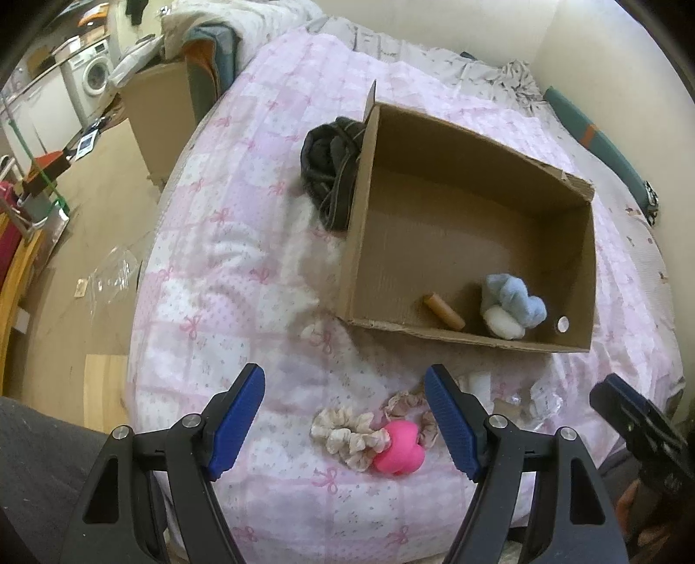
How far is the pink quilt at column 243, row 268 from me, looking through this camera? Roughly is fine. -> Depth: 25cm.
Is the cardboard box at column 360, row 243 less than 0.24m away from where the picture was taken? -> Yes.
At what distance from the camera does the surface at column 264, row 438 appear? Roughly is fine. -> Around 19cm.
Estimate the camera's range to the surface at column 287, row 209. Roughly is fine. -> The depth is 30cm.
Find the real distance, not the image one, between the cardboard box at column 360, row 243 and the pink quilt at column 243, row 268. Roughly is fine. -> Looks like 14cm.
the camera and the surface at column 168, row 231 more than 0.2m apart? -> Yes.
